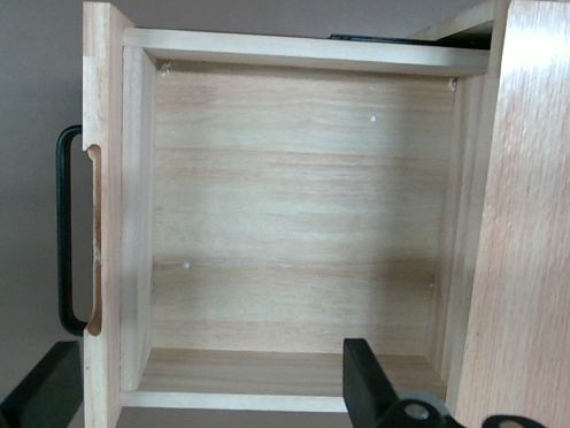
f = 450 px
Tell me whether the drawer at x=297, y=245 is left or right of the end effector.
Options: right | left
right
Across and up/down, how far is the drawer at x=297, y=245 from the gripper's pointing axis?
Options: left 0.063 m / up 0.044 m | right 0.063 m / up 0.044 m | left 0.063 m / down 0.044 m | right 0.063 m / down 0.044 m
right 0.063 m / down 0.044 m
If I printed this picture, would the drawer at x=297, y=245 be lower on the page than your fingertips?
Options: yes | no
no
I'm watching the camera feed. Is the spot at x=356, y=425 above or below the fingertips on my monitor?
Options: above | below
below
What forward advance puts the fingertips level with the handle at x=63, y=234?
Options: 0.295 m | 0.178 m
0.178 m
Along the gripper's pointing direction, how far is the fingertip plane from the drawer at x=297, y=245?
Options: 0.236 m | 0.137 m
0.236 m
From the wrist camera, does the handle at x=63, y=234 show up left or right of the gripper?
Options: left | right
left
